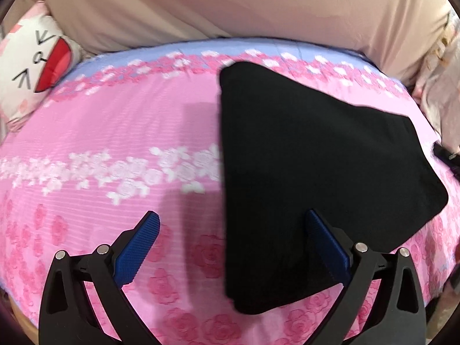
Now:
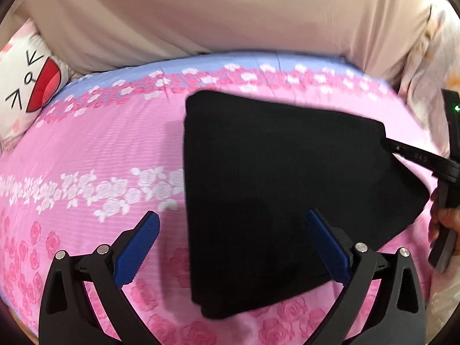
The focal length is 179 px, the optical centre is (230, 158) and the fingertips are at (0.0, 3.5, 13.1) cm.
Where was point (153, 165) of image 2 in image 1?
[175, 145]
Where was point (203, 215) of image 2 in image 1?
[239, 198]
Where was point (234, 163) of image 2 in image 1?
[271, 144]
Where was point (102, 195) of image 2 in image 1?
[117, 175]
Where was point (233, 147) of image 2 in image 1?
[269, 128]
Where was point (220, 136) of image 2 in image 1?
[254, 116]
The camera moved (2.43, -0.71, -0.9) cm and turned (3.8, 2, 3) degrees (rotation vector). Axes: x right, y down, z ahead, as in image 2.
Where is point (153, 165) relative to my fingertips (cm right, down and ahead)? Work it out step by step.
Same point in image 1: (175, 145)
Lens distortion: too large to triangulate
Estimated depth ≈ 20.5 cm
Right of the camera ≈ -9.4 cm
Down from the camera ≈ 0.9 cm
Offset = (right, down, depth) - fingertips = (-9.4, 0.9, 20.5) - (0.0, 3.5, 13.1) = (-9.4, -2.6, 7.4) cm
Would closing now pinch that exact spot? no
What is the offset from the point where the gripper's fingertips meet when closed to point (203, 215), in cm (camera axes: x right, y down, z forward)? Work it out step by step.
Same point in image 1: (239, 198)
Lens distortion: small
Corrected for the turn = (239, 198) rotated by (-3.8, -2, -3) degrees = (235, 210)
Parallax in x = 235 - 203 = 32 px
Pixels from centre = 235 - 230 = 5 px
Depth = (focal length · move right - pixels from centre · move ahead) / parallax = (179 · 2.43 - 5 · (-0.9)) / 32 = (434.97 - (-4.5)) / 32 = 439.47 / 32 = 13.7 cm
Right of the camera ≈ -2.2 cm
Down from the camera ≈ 4.6 cm
Offset = (right, down, depth) - fingertips = (-2.2, 4.6, 13.7) - (0.0, 3.5, 13.1) = (-2.2, 1.1, 0.6) cm
Would closing now pinch that exact spot? maybe
